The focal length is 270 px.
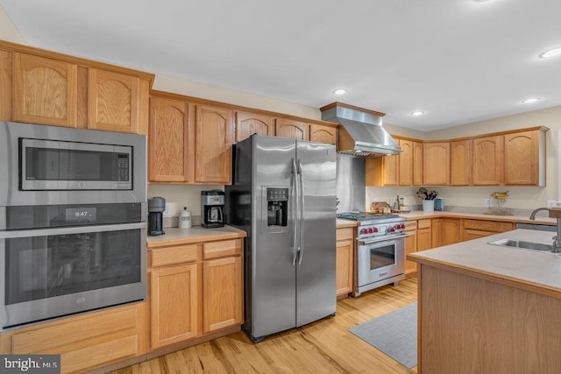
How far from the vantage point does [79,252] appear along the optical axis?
179 centimetres

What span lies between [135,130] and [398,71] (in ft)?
7.88

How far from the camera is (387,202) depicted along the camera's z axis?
4605 millimetres

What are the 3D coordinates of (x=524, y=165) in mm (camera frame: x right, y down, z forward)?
(3430, -308, 3750)

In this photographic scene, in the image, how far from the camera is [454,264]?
4.90 ft

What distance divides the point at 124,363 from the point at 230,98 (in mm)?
2635

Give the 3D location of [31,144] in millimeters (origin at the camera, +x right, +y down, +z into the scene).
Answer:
(-1535, -265, 1648)

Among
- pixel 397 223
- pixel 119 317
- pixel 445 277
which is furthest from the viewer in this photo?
pixel 397 223

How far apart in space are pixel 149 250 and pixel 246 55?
1.79m

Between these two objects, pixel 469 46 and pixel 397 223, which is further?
pixel 397 223

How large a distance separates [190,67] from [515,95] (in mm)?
3781

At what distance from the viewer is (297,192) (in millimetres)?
2496

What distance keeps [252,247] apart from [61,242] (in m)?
1.33

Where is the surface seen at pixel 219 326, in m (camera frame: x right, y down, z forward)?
(-0.53, 1.22, 2.34)

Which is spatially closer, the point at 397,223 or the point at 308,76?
the point at 308,76

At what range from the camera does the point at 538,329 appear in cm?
126

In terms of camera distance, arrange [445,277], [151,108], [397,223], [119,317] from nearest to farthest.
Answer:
1. [445,277]
2. [119,317]
3. [151,108]
4. [397,223]

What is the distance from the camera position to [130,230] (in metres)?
1.93

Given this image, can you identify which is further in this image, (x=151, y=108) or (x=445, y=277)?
(x=151, y=108)

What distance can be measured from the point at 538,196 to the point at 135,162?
5.13 meters

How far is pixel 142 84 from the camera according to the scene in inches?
80.2

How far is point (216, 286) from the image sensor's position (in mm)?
2322

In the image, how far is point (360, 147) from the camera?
11.1ft
